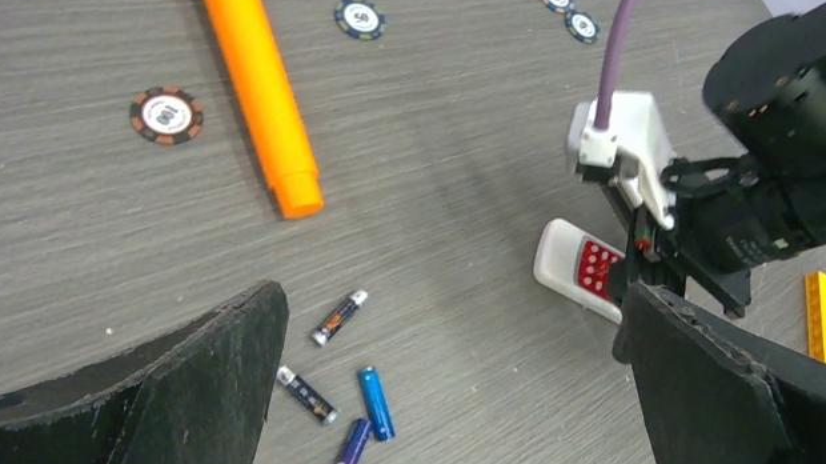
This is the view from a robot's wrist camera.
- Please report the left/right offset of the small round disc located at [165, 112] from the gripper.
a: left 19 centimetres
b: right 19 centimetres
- a: left 19 centimetres
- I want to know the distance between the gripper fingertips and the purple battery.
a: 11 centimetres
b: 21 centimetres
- b: 21 centimetres
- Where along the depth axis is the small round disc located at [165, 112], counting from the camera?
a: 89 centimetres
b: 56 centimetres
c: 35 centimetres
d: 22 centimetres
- c: 35 centimetres
